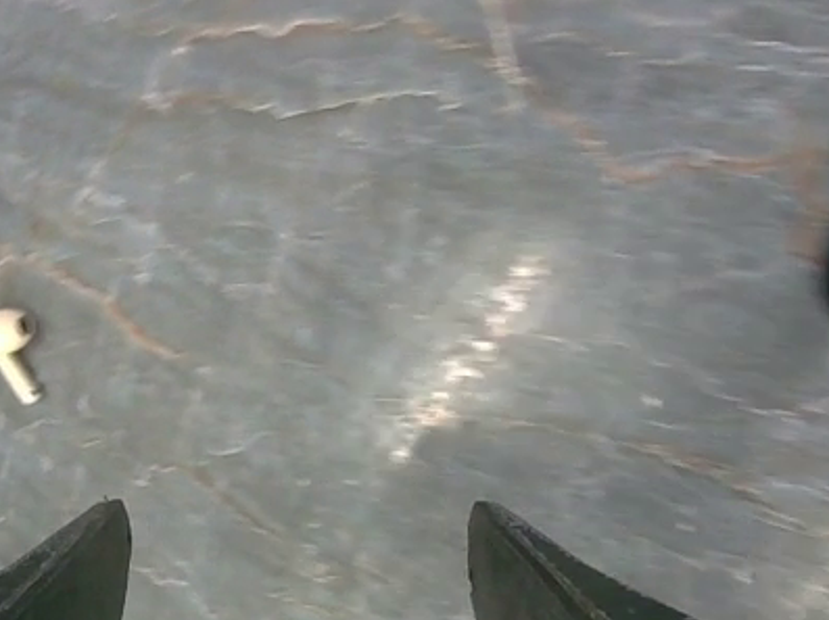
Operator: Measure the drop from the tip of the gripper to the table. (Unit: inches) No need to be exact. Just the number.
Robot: 3
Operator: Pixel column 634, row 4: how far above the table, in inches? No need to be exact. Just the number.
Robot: 0
